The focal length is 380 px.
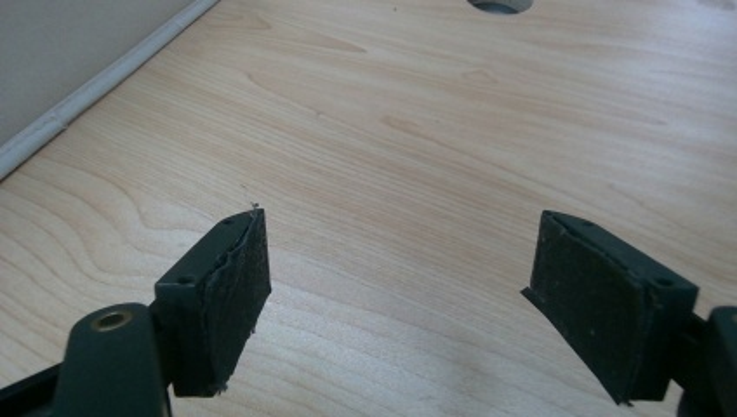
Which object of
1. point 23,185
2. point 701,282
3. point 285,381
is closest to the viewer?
point 285,381

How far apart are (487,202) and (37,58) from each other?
0.229 metres

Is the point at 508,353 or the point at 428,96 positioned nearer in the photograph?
the point at 508,353

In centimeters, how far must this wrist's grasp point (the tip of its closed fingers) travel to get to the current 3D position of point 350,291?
5.1

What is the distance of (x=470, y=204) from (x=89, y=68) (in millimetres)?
219

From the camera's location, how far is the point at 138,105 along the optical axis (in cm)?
21.6

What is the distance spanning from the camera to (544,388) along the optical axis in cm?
13.2

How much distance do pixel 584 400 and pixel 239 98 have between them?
0.218m

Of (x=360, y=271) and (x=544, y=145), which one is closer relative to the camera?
(x=360, y=271)

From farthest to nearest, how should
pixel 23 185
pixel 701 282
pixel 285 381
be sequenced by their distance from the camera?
pixel 23 185 → pixel 701 282 → pixel 285 381

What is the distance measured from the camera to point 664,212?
0.567ft

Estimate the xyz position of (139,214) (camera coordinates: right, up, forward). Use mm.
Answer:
(-105, -3, 173)

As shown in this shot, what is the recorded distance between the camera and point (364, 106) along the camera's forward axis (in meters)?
0.213

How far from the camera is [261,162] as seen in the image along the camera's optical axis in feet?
0.626

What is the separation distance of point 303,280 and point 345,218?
34 millimetres

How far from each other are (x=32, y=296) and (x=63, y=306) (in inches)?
0.60

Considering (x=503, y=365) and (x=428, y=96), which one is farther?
(x=428, y=96)

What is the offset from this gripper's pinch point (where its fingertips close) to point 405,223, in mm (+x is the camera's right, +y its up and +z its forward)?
(8, 0, 58)

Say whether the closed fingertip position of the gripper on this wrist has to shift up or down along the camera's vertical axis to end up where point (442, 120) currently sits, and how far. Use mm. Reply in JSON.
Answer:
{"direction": "up", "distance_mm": 54}

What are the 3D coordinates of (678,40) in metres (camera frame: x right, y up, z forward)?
(0.205, 0.111, 0.248)

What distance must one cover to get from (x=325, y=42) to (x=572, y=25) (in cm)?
17.0

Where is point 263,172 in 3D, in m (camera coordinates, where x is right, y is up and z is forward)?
(-0.052, 0.017, 0.187)

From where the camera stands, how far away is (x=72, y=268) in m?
0.158

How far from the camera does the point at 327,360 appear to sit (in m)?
0.137

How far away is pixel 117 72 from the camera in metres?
0.223

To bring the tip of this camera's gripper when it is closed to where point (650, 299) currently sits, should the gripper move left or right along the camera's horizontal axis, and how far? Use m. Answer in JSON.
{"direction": "right", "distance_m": 0.040}

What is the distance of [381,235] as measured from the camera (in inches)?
6.57
